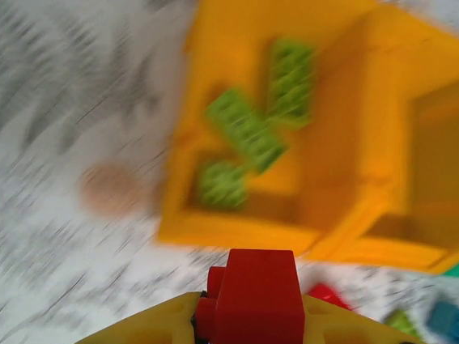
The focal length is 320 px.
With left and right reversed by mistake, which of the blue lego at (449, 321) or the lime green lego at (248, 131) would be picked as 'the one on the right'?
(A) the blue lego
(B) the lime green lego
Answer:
(B)
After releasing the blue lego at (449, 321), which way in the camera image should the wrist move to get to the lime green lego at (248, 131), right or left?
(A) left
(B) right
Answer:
(A)
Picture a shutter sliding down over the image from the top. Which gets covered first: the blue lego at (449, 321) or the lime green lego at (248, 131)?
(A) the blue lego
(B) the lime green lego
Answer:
(B)
